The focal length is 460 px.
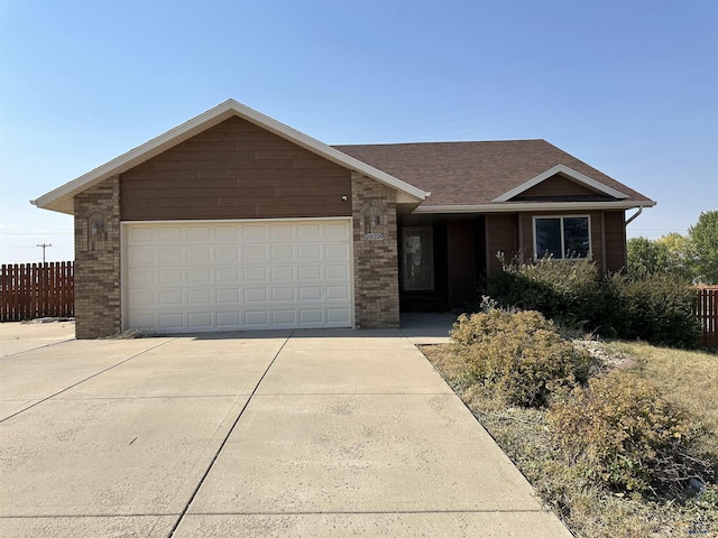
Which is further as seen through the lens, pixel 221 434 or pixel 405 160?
pixel 405 160

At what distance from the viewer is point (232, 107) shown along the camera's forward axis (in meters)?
10.1

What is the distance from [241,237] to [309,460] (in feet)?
25.3

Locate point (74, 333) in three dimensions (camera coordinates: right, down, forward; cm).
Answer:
(-683, 155, 1112)

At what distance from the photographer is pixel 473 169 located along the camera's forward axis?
49.9 ft

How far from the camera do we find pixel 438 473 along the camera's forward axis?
11.4 ft

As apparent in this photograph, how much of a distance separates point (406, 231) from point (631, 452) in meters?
12.6

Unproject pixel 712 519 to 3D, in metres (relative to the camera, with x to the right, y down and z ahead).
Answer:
(2.19, 1.55, 2.87)

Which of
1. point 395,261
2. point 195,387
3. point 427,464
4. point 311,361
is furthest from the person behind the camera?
point 395,261

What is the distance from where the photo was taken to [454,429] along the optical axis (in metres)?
4.29

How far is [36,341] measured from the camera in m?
10.1

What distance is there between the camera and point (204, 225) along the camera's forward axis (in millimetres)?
10625

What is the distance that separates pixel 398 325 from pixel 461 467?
713 cm

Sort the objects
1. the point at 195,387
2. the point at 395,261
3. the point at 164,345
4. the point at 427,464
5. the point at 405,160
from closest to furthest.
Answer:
the point at 427,464 → the point at 195,387 → the point at 164,345 → the point at 395,261 → the point at 405,160

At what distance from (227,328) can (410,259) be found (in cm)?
701

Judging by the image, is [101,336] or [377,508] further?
[101,336]

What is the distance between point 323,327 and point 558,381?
21.1 feet

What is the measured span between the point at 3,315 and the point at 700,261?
5738 centimetres

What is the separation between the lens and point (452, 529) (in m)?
2.77

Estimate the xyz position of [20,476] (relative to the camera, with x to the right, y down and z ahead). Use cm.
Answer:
(-255, 157, 349)

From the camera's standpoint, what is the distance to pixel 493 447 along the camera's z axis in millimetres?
3895

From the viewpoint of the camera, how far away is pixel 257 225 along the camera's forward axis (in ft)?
35.1

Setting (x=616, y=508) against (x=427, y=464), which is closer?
(x=616, y=508)
